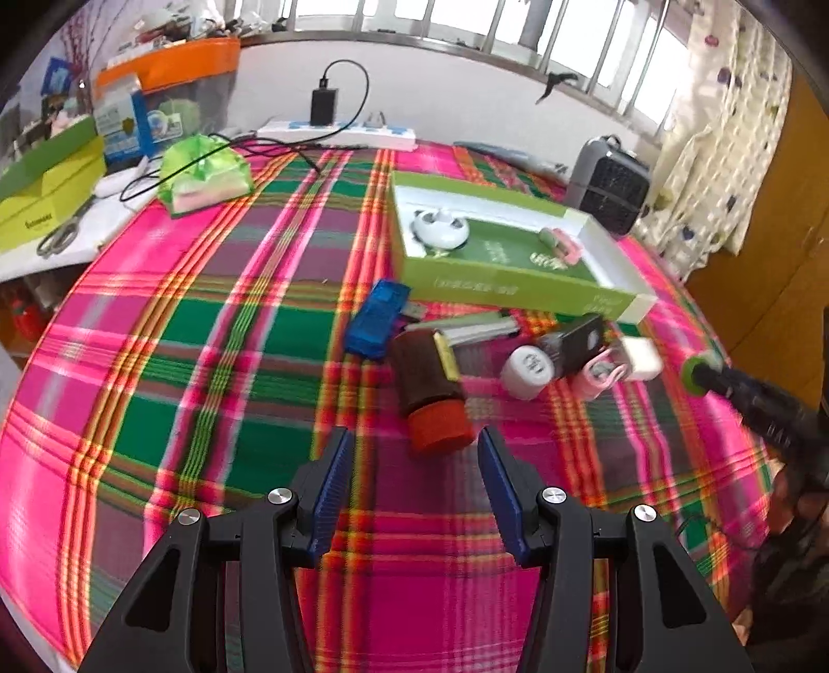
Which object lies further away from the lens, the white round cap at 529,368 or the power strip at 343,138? power strip
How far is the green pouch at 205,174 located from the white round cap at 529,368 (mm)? 314
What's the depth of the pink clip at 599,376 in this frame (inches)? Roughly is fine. 7
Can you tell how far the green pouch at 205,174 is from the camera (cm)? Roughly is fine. 22
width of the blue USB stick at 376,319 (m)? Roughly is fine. 0.02
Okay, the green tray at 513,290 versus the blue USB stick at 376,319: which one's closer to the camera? blue USB stick
